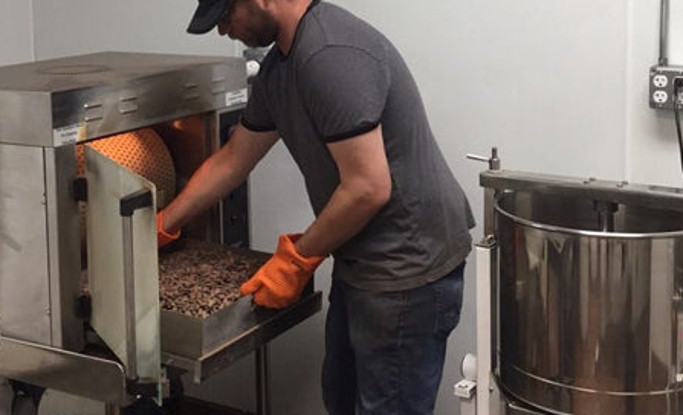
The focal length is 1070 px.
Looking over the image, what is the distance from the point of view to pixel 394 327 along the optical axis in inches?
86.0

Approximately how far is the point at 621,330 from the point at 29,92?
1.12m

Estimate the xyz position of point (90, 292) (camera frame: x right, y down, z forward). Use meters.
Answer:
(-0.47, 0.16, 1.98)

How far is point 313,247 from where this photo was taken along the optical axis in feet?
6.99

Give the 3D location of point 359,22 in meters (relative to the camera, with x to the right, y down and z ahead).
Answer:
(0.04, -0.37, 2.14)

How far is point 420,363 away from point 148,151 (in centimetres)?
73

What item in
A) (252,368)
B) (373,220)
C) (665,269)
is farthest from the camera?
(252,368)

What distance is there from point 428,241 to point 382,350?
243mm

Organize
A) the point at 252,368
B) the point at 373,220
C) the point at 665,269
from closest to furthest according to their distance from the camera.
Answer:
1. the point at 665,269
2. the point at 373,220
3. the point at 252,368

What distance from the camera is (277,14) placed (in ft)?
6.91

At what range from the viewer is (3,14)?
3114 mm

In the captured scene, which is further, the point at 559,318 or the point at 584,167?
the point at 584,167

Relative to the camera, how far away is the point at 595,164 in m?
2.41

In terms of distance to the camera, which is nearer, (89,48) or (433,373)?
(433,373)

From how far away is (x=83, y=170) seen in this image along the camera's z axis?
6.49ft

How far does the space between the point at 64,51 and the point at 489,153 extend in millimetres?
1382

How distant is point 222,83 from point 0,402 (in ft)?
3.38

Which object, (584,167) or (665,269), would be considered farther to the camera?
(584,167)

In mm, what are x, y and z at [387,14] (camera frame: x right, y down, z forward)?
(112, -472, 2604)

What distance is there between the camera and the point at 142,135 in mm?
2266

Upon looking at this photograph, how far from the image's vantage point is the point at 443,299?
87.4 inches

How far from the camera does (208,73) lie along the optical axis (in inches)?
90.9

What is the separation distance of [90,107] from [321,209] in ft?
1.76
